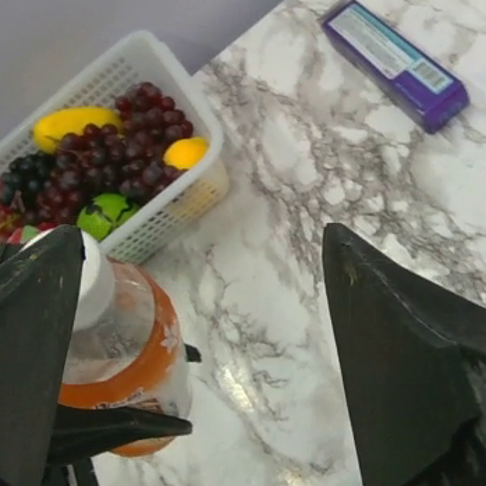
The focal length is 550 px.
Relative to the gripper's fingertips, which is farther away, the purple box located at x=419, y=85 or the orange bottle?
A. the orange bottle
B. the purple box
B.
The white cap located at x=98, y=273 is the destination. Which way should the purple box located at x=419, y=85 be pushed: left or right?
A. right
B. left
B.
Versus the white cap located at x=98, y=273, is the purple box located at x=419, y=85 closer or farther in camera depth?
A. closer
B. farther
B.
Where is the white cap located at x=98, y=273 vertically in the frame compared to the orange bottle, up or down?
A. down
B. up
B.
